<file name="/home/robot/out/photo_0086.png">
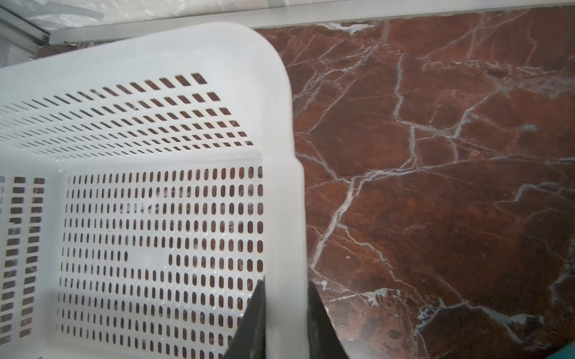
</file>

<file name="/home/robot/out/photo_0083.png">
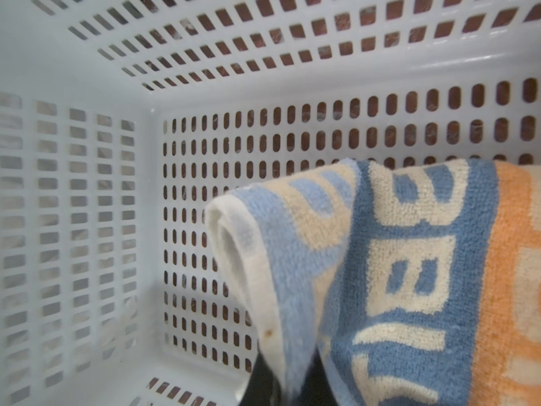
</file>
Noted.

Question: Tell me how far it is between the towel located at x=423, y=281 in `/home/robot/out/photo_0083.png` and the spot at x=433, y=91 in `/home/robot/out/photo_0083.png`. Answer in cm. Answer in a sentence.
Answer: A string stretched from the towel located at x=423, y=281 in `/home/robot/out/photo_0083.png` to the spot at x=433, y=91 in `/home/robot/out/photo_0083.png` would measure 8.7 cm.

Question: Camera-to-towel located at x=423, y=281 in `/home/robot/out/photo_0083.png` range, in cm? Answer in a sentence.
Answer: From where the picture was taken, the towel located at x=423, y=281 in `/home/robot/out/photo_0083.png` is about 9.3 cm away.

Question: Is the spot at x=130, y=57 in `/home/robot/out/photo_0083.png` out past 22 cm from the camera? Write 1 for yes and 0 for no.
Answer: 0

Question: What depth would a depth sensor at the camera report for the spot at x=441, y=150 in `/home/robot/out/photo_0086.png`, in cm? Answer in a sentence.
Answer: Along the camera's viewing axis, the spot at x=441, y=150 in `/home/robot/out/photo_0086.png` is 16.1 cm out.

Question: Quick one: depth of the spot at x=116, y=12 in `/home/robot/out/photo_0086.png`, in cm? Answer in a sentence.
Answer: The estimated depth of the spot at x=116, y=12 in `/home/robot/out/photo_0086.png` from the camera is 26.2 cm.

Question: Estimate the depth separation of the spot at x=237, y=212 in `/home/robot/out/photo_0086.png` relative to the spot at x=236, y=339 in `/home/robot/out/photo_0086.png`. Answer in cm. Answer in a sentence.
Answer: How much farther the spot at x=237, y=212 in `/home/robot/out/photo_0086.png` is than the spot at x=236, y=339 in `/home/robot/out/photo_0086.png` from the camera: 12.7 cm.

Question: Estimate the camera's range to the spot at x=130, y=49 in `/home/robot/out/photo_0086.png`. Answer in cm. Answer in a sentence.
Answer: From the lens, the spot at x=130, y=49 in `/home/robot/out/photo_0086.png` is about 10.7 cm away.

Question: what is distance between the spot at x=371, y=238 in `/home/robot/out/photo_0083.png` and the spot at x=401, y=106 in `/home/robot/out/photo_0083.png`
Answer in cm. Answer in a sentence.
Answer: The spot at x=401, y=106 in `/home/robot/out/photo_0083.png` lies at a distance from the spot at x=371, y=238 in `/home/robot/out/photo_0083.png` of about 6.9 cm.

